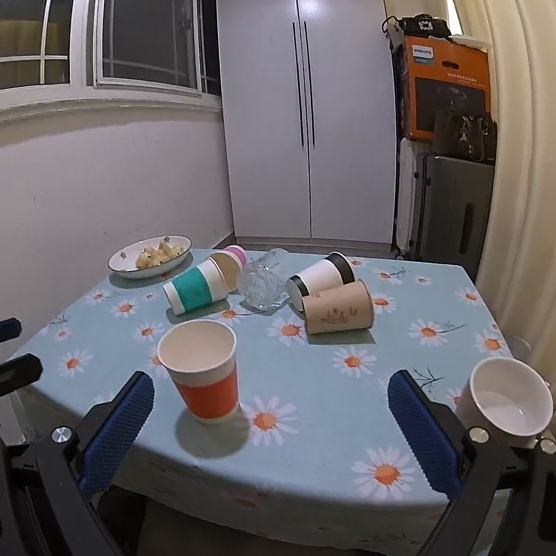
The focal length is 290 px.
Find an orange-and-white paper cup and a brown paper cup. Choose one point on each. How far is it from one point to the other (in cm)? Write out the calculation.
Orange-and-white paper cup: pixel (197, 351), depth ≈ 28.2 cm
Brown paper cup: pixel (344, 308), depth ≈ 36.2 cm
Difference across the image ≈ 17.2 cm
Depth difference = 36.2 - 28.2 = 8.0 cm
Total distance = √(difference across the image² + depth difference²) = √(17.2² + 8.0²) = 19.0 cm
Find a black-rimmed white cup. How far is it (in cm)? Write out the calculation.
Position in the image: (334, 272)
Edges: (290, 296), (349, 263)
Size in pixels = √((349 - 290)² + (296 - 263)²) = 68 px
True size ≈ 10.5 cm
Depth = focal length × true size / size in pixels = 290 × 10.5 / 68 = 44.8 cm
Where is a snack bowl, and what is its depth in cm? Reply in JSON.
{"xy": [123, 261], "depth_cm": 64.7}
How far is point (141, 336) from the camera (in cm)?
41.8
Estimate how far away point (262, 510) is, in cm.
25.0
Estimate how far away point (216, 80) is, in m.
1.416
